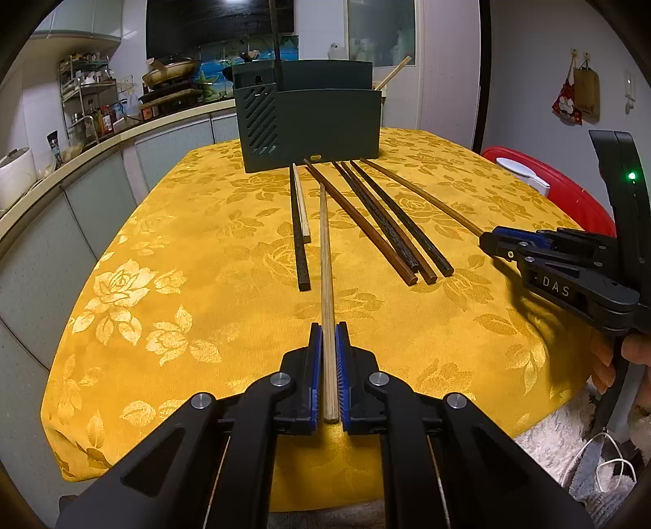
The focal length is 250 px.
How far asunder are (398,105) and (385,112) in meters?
0.124

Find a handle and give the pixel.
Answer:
[618, 381]

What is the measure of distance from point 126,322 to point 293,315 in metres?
0.124

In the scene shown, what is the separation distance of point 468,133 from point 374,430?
1.155 m

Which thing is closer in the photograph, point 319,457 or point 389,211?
point 319,457

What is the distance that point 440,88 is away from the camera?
678 millimetres

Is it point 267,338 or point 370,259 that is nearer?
point 267,338

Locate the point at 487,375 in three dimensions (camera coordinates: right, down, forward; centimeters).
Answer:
(8.7, 5.6, 10.5)

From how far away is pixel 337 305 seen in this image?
5.85 inches

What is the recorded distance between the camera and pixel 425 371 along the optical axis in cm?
11.2

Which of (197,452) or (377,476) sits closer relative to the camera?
(197,452)

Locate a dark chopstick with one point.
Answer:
[278, 49]

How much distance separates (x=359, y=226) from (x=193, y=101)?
117.4 centimetres

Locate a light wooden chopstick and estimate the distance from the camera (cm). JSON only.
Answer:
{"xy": [326, 261], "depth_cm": 17.5}

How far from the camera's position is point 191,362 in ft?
0.386

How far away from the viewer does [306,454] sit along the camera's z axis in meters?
0.085

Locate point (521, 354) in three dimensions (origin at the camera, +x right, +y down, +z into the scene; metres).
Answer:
(0.118, 0.051, 0.111)

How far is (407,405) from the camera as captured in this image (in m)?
0.060

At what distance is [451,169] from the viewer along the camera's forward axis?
347mm

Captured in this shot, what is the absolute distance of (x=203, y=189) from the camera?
29.9cm

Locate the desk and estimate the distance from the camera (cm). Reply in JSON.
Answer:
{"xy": [183, 252], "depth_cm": 19.3}

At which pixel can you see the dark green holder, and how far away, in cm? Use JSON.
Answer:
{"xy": [309, 122], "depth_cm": 30.5}

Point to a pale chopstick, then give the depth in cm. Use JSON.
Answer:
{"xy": [394, 73], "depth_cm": 27.3}
